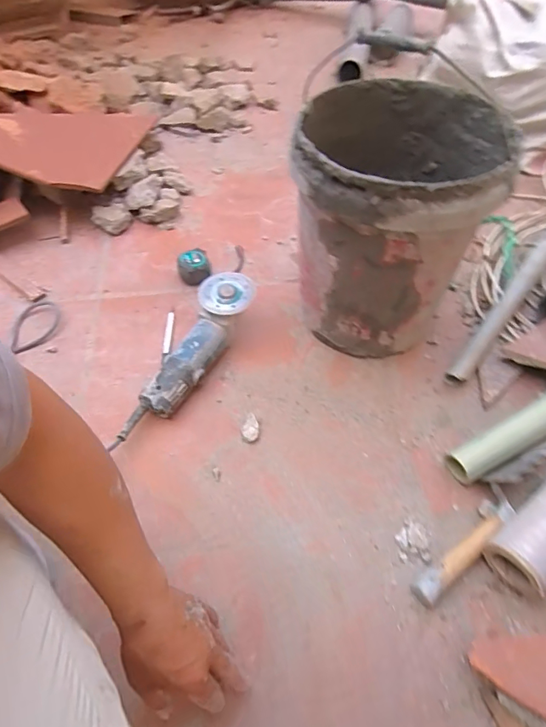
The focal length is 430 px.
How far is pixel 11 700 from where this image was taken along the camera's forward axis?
0.819 ft

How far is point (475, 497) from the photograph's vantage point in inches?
24.62

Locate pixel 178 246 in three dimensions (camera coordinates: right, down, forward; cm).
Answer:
(-20.9, -26.0, 96.6)

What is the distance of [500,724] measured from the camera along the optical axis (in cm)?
47.3

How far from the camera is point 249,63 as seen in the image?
5.339 feet

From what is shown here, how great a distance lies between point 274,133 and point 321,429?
0.986m

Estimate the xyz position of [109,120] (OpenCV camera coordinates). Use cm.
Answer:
(-41.9, -62.4, 111.5)

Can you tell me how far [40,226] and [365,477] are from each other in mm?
860

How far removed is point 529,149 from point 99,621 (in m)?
1.431

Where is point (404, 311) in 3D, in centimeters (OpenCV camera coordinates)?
(20.4, -8.1, 67.4)

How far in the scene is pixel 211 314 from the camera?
746 mm

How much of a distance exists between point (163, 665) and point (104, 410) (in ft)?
1.367

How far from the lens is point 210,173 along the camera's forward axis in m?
1.154

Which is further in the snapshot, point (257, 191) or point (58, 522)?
point (257, 191)

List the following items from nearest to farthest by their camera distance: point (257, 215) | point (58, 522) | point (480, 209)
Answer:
point (58, 522)
point (480, 209)
point (257, 215)

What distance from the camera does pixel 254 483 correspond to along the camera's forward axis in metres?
0.636

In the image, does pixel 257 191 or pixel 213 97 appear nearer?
pixel 257 191

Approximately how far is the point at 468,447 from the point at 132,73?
164.3cm

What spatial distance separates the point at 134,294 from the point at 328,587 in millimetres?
638

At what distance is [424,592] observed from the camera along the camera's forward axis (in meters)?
0.526

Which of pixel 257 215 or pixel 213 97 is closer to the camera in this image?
pixel 257 215

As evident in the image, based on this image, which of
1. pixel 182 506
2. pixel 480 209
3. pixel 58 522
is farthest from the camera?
pixel 182 506

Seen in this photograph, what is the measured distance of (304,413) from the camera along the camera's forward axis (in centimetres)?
71.3
